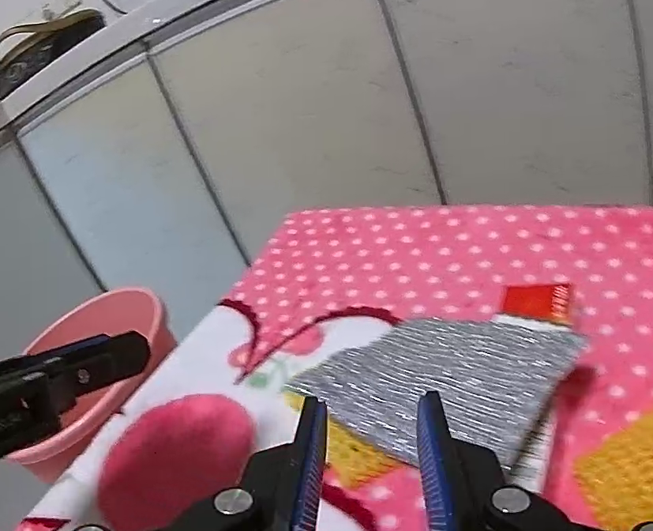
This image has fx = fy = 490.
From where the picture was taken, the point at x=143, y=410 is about 30.9 cm away.
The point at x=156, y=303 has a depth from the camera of 42.5 cm.
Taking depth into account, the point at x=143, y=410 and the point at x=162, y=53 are 65.6 cm apart.
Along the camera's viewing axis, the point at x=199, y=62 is 75.1 cm out.
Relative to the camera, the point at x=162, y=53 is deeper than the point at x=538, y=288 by 50.9 cm.
